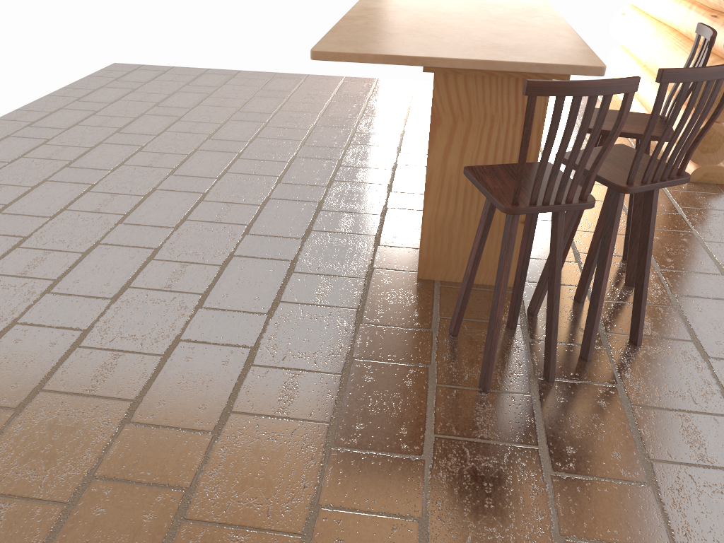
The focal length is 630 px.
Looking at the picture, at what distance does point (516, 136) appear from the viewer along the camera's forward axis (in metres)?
3.00

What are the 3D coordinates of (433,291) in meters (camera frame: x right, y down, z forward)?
(0.38, 0.11, 3.36)

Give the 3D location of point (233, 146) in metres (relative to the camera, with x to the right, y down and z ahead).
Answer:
(-1.06, -1.04, 5.20)

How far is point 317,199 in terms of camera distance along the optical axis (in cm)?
434

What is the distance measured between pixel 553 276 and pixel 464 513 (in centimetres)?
100

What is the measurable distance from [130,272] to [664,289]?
293cm

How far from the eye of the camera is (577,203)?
231 cm

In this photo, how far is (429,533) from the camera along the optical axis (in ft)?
6.81

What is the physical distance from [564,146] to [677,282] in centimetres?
181

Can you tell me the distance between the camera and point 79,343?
2.90m

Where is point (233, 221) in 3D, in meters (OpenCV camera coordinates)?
(-0.82, -0.32, 4.01)

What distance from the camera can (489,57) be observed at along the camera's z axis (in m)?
2.55

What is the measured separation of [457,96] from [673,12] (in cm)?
345

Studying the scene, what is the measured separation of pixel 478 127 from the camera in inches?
118

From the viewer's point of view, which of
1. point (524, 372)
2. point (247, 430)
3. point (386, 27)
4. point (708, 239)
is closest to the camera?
point (247, 430)

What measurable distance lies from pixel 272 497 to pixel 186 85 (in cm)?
562

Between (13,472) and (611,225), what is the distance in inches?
98.7

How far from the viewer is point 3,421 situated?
246cm

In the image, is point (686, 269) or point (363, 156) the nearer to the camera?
point (686, 269)

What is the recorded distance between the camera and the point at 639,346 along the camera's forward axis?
9.82ft

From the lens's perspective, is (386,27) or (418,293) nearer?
(386,27)

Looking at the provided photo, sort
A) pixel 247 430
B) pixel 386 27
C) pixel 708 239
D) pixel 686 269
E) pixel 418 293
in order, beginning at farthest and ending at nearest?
pixel 708 239, pixel 686 269, pixel 418 293, pixel 386 27, pixel 247 430

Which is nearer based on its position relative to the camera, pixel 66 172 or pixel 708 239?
pixel 708 239
